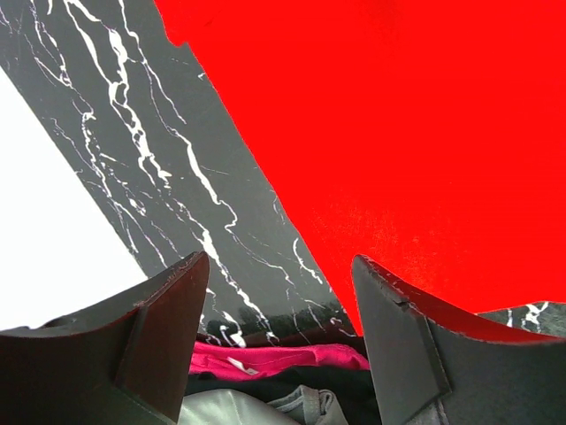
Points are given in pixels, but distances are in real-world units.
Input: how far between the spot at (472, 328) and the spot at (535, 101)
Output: 12.8 cm
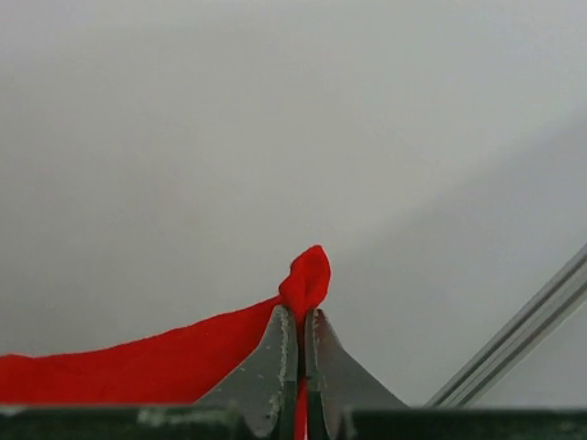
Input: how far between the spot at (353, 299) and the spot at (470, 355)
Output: 18.2 cm
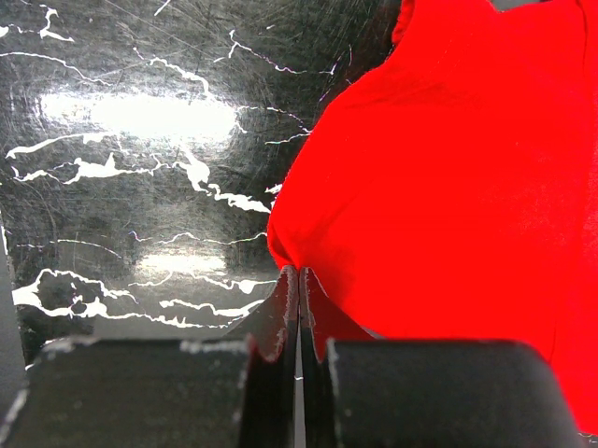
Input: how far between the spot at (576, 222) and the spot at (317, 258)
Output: 12.9 cm
